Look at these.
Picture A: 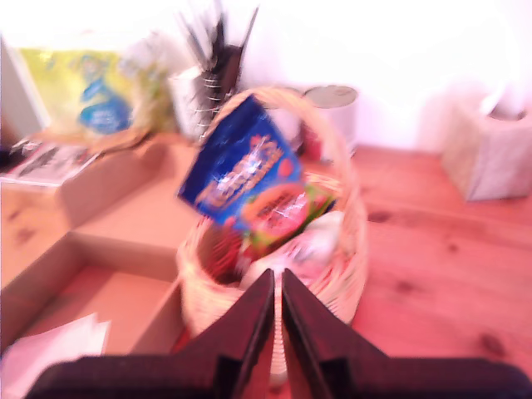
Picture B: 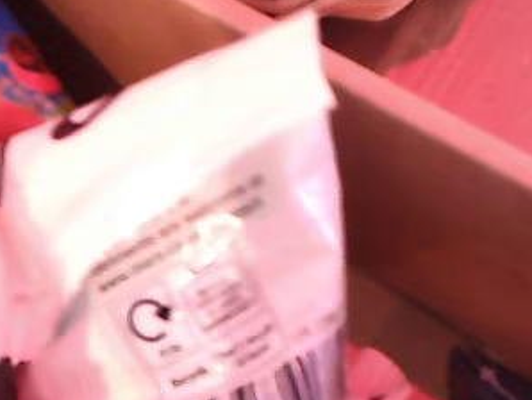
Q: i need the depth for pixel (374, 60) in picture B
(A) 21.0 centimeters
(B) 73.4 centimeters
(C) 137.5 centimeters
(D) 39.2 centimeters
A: (A)
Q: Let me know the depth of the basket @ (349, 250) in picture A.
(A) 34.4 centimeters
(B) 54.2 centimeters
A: (A)
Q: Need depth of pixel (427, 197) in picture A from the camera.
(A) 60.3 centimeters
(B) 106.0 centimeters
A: (A)
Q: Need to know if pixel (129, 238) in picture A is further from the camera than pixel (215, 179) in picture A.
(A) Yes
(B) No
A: (A)
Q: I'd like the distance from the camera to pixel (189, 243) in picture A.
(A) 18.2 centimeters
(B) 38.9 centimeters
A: (B)
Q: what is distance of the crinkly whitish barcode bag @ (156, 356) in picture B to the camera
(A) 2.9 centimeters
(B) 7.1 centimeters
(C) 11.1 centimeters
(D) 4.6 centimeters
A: (C)
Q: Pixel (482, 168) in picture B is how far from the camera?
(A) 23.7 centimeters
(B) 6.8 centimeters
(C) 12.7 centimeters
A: (C)
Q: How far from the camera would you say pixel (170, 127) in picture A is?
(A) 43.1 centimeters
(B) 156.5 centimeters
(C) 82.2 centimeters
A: (C)
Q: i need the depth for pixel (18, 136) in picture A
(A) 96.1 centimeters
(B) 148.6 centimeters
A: (A)
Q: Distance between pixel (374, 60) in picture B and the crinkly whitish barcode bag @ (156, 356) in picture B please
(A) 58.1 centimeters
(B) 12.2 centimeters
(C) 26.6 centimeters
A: (B)
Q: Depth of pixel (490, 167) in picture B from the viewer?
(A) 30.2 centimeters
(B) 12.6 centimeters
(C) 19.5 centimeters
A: (B)
